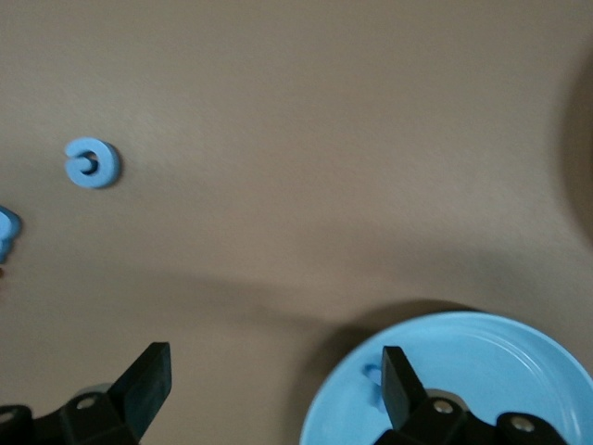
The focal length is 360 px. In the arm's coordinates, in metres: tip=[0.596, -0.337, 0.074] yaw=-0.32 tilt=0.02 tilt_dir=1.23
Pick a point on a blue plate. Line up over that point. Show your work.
Blue plate: pixel (498, 363)
Going straight down, the gripper lands at: (284, 310)
Error right in the image ≈ 0.141 m
Error up in the image ≈ -0.037 m
Image right, in the arm's axes = (cos(yaw), sin(yaw)) = (cos(-0.32), sin(-0.32)) = (0.949, -0.315)
Image up, in the arm's axes = (-sin(yaw), cos(yaw)) = (0.315, 0.949)
Move = error right · image right + error up · image up = 0.141 · (0.949, -0.315) + (-0.037) · (0.315, 0.949) = (0.122, -0.080) m
Target = tip + move = (0.596, -0.337) + (0.122, -0.080) = (0.718, -0.417) m
Length of the move = √(0.122² + (-0.080)²) = 0.146 m
Lined up before the move (within 0.02 m)? 0.146 ≥ 0.02, so no
